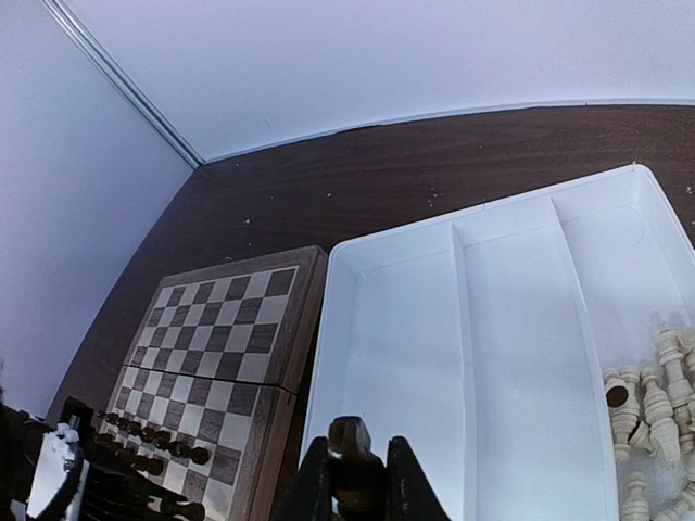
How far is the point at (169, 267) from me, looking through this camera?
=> approx. 557mm
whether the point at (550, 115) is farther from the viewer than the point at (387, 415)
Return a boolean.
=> true
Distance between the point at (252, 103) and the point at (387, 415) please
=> approx. 569mm
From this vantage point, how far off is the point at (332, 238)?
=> approx. 395mm
